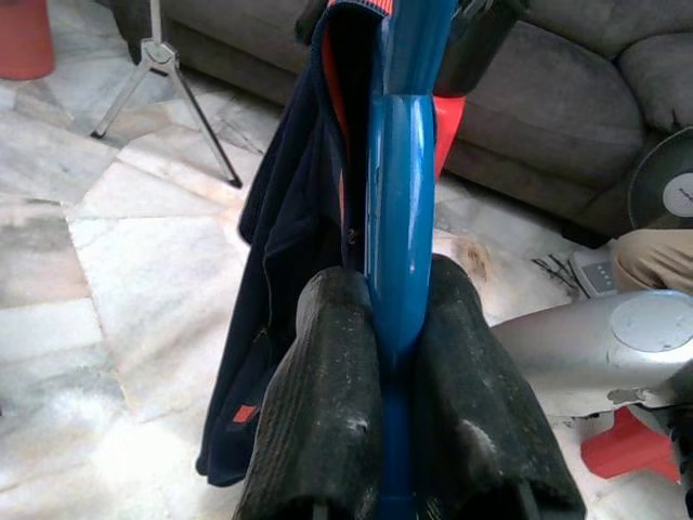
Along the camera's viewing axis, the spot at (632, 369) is 0.29 m out.
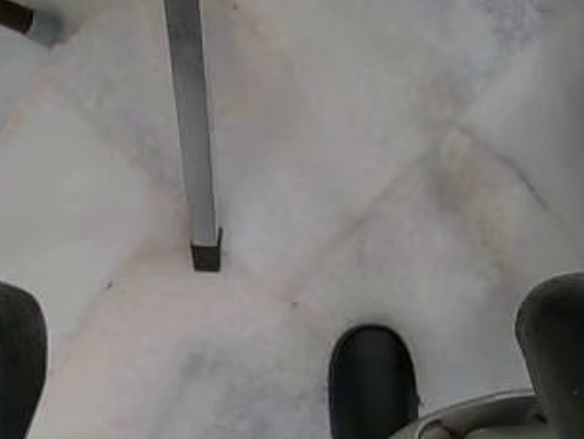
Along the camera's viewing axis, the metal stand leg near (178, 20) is 0.41 m out.
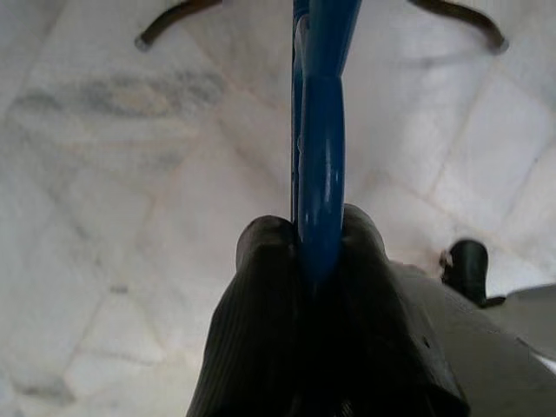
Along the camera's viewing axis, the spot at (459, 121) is 0.62 m out.
